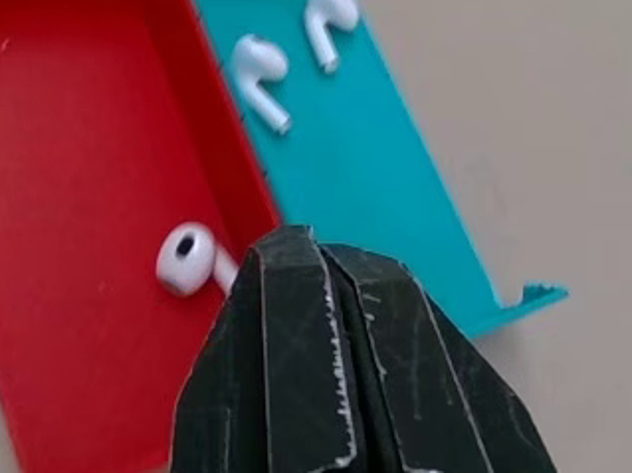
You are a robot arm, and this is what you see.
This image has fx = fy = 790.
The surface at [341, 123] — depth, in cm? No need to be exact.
25 cm.
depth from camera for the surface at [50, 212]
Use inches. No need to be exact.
The depth is 8 in.
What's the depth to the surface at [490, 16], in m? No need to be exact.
That's 0.30 m.
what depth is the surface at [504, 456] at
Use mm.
Somewhere near 64 mm.
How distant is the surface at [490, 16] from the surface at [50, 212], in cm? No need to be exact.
Somewhere around 18 cm.
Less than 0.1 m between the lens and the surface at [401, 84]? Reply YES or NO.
NO
